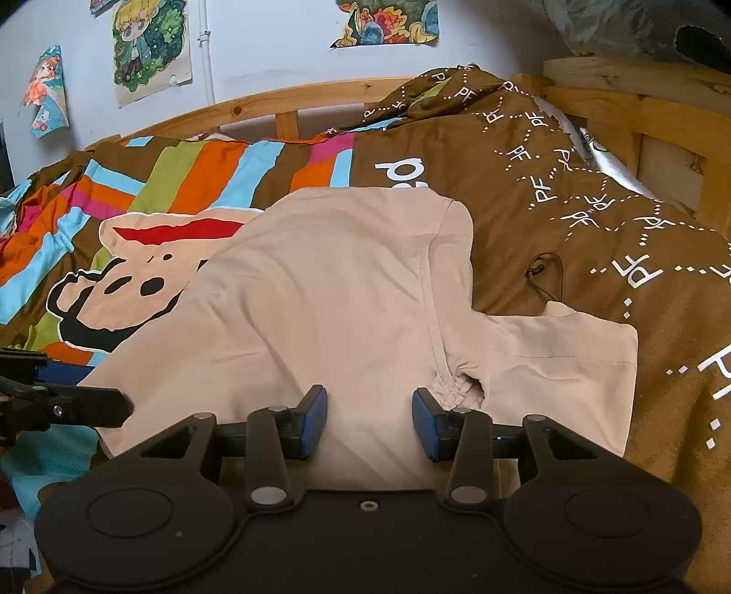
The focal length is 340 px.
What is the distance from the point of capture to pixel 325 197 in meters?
0.257

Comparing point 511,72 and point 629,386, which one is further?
point 511,72

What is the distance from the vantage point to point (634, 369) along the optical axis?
122 mm

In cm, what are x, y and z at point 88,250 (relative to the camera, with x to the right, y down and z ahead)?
(-44.5, -10.4, 39.3)

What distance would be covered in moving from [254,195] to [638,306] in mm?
511

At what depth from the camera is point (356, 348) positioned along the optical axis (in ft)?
0.514

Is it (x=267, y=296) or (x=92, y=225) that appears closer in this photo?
(x=267, y=296)

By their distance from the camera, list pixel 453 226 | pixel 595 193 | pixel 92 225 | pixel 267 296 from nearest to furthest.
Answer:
1. pixel 267 296
2. pixel 453 226
3. pixel 595 193
4. pixel 92 225

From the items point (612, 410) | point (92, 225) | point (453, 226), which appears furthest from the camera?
point (92, 225)

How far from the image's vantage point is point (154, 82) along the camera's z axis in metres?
0.587

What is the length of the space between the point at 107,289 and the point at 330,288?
0.354 metres

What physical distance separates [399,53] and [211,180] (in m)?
0.481

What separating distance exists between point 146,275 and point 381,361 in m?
0.363

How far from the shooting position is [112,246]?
1.391ft

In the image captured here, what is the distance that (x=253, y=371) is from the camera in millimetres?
137

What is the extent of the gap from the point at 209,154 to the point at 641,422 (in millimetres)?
739

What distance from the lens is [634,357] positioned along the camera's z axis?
0.126 m

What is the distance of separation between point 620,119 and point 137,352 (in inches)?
22.69

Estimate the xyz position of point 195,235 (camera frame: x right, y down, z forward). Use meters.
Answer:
(-0.249, -0.115, 0.429)

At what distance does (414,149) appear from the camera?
1.585 ft

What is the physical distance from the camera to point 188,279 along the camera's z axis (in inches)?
13.62

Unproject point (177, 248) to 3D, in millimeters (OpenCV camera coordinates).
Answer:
(-264, -92, 408)

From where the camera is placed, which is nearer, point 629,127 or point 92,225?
point 629,127
